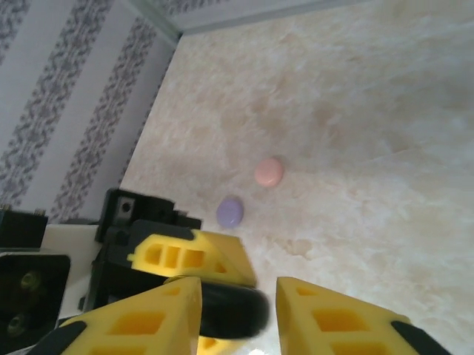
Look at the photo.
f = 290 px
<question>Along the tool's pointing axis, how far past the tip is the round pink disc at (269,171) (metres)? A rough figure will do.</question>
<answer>About 0.36m.</answer>
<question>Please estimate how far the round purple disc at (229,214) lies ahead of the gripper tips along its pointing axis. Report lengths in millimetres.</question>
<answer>About 349mm.</answer>
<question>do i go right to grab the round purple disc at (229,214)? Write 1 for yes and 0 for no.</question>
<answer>0</answer>
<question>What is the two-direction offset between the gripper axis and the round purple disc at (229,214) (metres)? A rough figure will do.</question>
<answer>0.01m to the left, 0.19m down.</answer>
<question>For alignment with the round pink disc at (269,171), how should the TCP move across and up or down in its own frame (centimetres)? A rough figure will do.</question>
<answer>5cm to the right, 12cm down.</answer>
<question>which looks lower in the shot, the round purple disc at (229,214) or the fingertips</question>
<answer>The fingertips.</answer>
